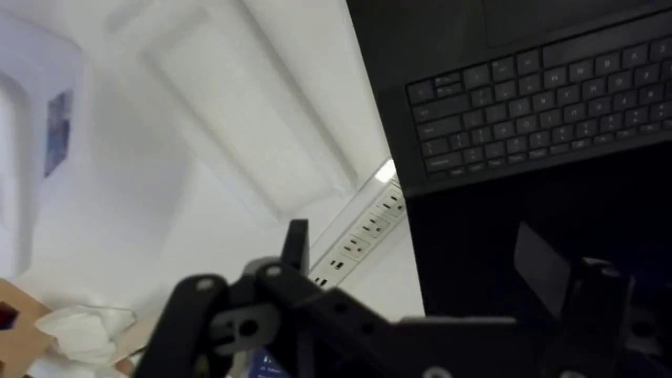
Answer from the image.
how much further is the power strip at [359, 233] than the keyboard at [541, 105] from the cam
Approximately 10.0 cm.
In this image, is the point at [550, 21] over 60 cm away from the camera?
No.
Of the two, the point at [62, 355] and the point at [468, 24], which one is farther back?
The point at [62, 355].
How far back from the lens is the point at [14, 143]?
Approximately 29.5 cm.
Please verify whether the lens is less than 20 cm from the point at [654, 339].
Yes.
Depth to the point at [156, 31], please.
Approximately 31.2 cm.
